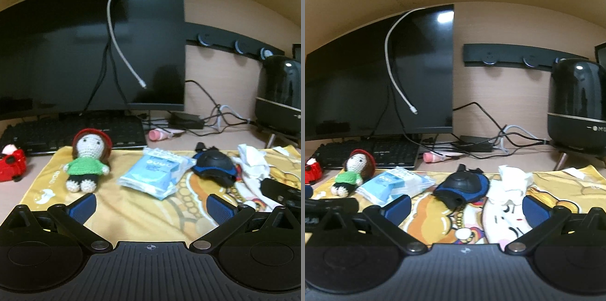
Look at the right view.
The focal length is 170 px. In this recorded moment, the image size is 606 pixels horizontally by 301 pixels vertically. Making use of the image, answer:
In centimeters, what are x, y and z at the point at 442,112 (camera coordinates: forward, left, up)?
(45.3, 3.4, 10.2)

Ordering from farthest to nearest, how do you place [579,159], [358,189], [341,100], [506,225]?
1. [341,100]
2. [579,159]
3. [358,189]
4. [506,225]

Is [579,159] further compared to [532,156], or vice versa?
[532,156]

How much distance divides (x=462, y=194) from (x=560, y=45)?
0.630m

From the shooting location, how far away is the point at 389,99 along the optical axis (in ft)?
1.559

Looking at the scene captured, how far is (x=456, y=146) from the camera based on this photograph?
561 mm

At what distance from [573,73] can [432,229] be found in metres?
0.478

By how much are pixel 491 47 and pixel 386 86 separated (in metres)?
0.365

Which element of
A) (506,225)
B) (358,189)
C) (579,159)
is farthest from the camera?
(579,159)

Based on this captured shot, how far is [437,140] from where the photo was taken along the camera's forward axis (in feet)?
2.013

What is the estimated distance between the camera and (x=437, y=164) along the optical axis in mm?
486

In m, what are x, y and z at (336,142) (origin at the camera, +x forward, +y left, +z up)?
(0.561, 0.469, 0.036)

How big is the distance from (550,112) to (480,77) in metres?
0.268

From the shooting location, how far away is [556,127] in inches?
15.69

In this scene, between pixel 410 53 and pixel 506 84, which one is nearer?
pixel 410 53

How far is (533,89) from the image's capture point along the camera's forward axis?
1.793 ft

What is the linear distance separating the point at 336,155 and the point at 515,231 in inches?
21.72

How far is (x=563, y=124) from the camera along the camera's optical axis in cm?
37.4

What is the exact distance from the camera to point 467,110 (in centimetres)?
59.8

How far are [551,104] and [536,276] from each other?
0.483 metres

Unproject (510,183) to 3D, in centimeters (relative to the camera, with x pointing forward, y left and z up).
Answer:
(29.6, -9.7, -5.9)

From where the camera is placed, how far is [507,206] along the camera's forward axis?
26.7 cm

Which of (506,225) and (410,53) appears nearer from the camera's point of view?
(506,225)
